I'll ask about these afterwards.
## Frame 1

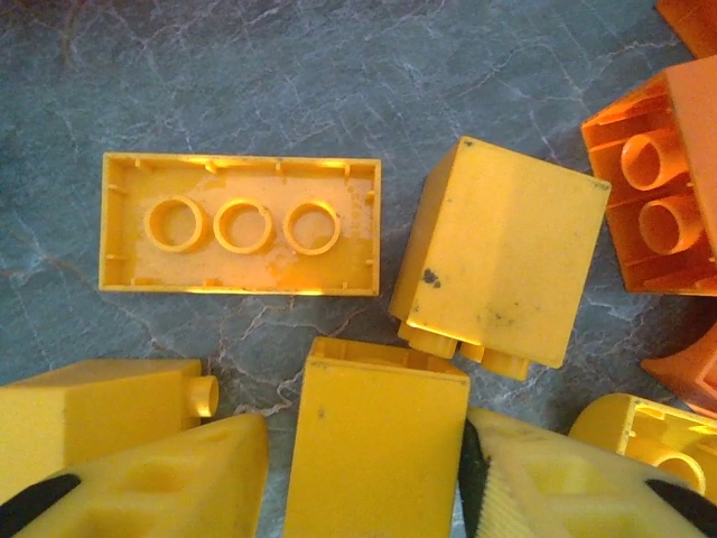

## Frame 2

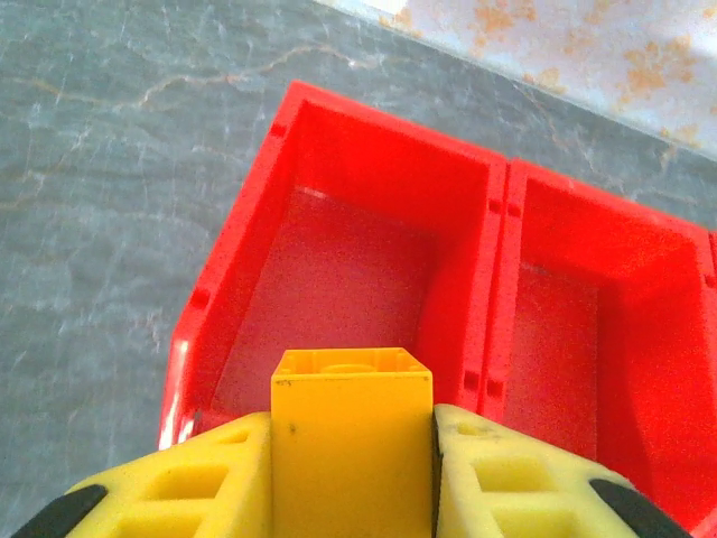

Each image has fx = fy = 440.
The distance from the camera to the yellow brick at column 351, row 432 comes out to 83 millimetres.
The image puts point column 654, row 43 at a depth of 353 millimetres.
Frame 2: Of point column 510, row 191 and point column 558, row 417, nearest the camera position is point column 510, row 191.
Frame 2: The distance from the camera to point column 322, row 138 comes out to 237 millimetres.
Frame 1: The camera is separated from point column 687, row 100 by 88 millimetres.
